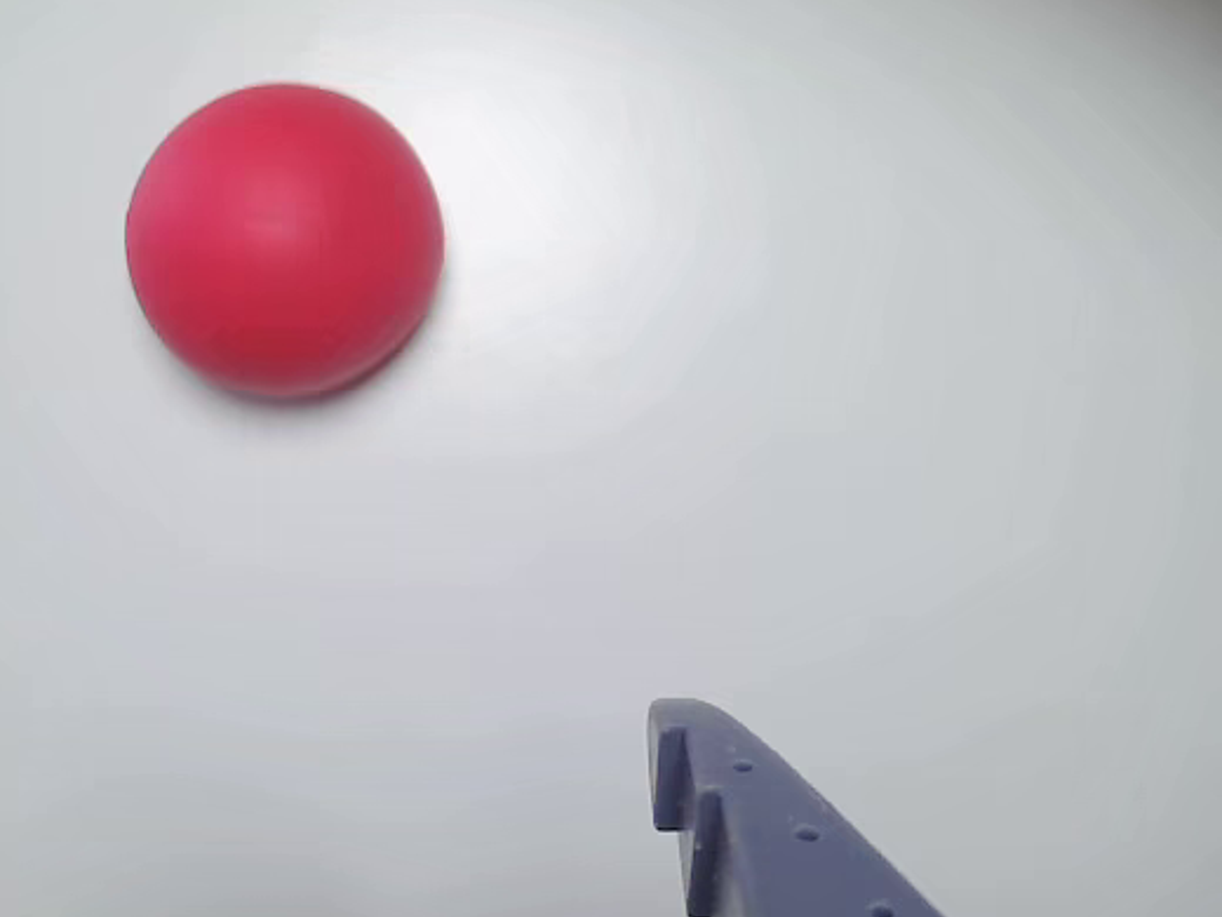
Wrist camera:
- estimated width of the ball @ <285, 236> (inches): 2.2
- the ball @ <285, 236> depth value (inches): 8.3
